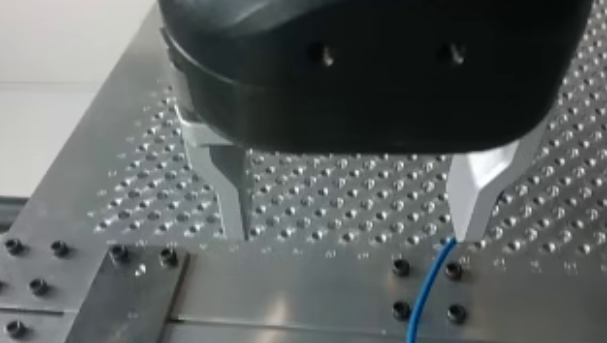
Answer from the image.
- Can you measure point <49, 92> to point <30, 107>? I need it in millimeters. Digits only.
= 80
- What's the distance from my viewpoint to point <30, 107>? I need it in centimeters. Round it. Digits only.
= 171
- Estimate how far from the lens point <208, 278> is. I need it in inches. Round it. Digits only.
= 14
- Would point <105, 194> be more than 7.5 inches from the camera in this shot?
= Yep.
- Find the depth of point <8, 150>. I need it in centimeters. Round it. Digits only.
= 157
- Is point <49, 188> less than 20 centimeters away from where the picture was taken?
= Nope.
